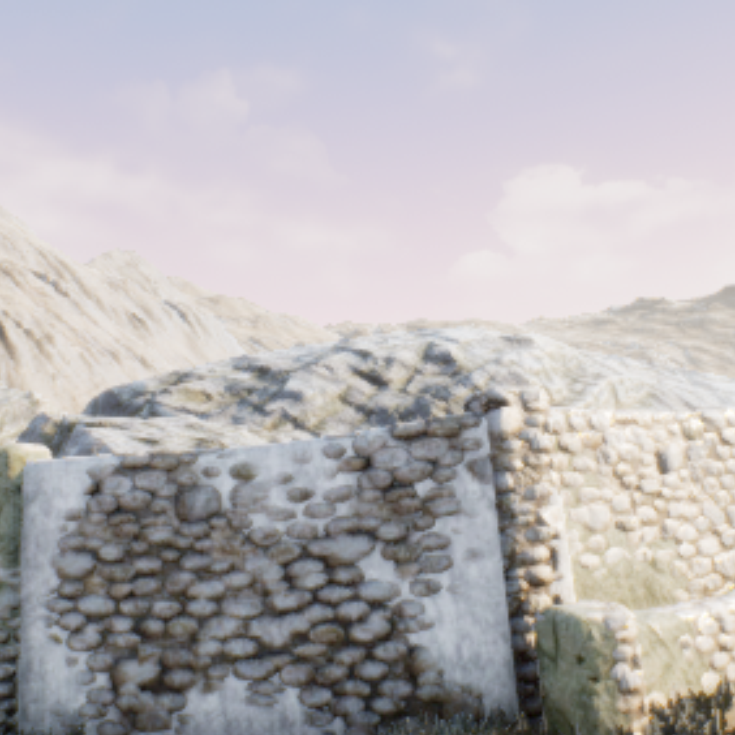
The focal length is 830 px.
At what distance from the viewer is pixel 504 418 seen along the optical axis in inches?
328

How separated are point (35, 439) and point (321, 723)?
795 cm

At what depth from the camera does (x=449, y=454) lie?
851 cm

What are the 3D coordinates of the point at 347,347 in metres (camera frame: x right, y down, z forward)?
(-0.45, -0.60, 22.33)

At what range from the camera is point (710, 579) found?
33.0ft

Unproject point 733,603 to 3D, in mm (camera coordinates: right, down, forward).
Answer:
(3858, 2427, 8878)

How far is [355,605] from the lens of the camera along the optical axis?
870 cm

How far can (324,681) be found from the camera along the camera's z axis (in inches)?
343

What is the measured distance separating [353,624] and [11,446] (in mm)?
4553

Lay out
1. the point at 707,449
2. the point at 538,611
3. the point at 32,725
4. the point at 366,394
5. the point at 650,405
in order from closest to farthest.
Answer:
the point at 538,611
the point at 32,725
the point at 707,449
the point at 366,394
the point at 650,405

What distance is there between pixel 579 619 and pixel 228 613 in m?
3.74

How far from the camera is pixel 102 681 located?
31.2 ft

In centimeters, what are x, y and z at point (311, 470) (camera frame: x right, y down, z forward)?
(-56, 104, 899)

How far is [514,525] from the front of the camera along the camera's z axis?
819cm

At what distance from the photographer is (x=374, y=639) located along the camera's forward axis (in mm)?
8606

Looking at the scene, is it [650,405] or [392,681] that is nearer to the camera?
[392,681]

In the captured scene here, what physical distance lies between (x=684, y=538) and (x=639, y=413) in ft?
5.04

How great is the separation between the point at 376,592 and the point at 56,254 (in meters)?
76.0

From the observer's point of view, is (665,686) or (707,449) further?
(707,449)

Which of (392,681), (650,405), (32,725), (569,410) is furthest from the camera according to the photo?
(650,405)

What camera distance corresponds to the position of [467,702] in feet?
27.1

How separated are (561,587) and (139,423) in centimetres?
824

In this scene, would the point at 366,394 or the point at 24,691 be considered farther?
the point at 366,394
